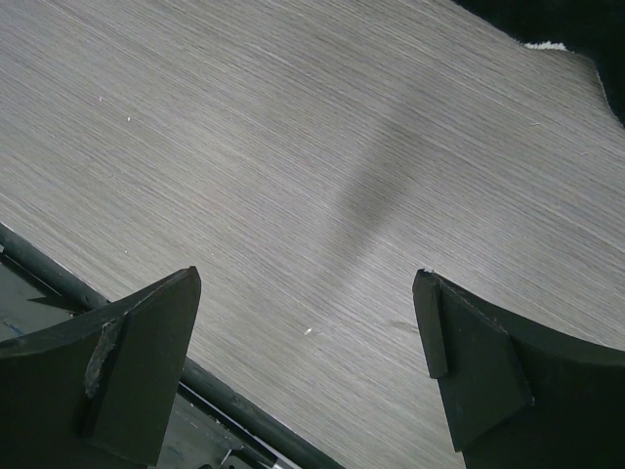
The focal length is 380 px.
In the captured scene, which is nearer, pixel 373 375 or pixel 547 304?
pixel 547 304

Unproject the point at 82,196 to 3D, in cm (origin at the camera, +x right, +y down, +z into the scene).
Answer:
(-22.7, -3.7, 37.2)

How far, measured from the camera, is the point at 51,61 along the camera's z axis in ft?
1.17

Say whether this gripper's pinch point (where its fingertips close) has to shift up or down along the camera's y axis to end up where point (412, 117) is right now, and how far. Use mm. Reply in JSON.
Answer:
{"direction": "up", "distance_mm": 106}

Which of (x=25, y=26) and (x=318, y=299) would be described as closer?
(x=318, y=299)

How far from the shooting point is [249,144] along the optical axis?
0.32m

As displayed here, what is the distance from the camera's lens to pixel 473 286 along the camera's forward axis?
11.78 inches

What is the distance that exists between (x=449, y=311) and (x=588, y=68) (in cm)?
24.5

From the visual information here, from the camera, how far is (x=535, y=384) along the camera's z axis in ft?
0.24

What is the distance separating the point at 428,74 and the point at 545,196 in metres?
0.12

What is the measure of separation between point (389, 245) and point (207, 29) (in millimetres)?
234

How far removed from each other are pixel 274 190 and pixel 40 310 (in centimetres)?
29.6

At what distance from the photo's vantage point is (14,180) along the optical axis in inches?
15.28

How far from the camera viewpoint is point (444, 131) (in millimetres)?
286

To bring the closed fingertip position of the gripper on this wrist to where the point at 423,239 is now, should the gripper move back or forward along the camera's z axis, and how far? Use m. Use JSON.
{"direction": "forward", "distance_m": 0.153}

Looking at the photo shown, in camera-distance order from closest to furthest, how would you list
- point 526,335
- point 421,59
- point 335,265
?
point 526,335, point 421,59, point 335,265

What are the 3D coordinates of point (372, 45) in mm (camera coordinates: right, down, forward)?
(44, -143, 288)

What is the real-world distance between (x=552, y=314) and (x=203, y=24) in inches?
14.25

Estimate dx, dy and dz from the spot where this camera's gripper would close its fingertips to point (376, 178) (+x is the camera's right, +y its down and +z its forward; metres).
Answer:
(0.052, -0.062, 0.154)

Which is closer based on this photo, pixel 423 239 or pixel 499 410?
pixel 499 410

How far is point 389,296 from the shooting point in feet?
1.04

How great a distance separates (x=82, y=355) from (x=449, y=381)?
0.10m

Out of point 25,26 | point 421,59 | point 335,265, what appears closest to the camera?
point 421,59

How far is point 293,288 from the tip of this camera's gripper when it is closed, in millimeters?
189

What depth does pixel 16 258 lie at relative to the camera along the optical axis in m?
0.42

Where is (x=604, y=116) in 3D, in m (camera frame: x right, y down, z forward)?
(0.201, -0.081, 0.261)

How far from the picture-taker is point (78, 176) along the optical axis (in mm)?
369
